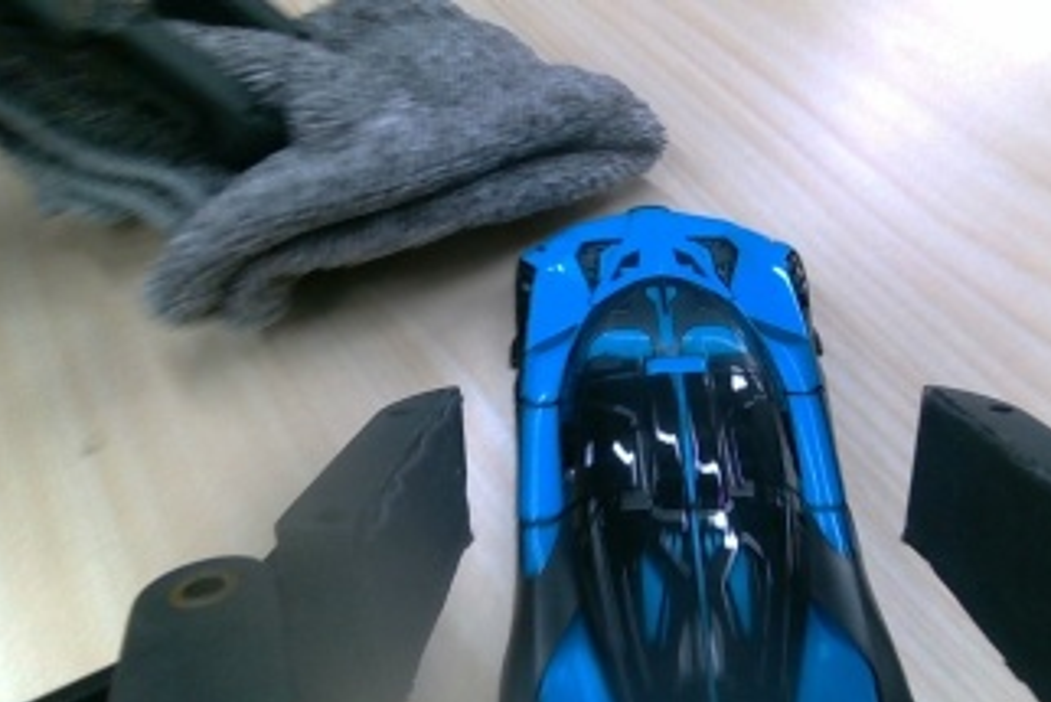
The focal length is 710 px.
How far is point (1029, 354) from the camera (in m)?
0.18
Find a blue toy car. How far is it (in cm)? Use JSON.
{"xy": [706, 667], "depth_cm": 11.2}
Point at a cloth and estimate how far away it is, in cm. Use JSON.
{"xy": [455, 135], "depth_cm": 16.7}
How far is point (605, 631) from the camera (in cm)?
11.5
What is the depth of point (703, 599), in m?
0.12
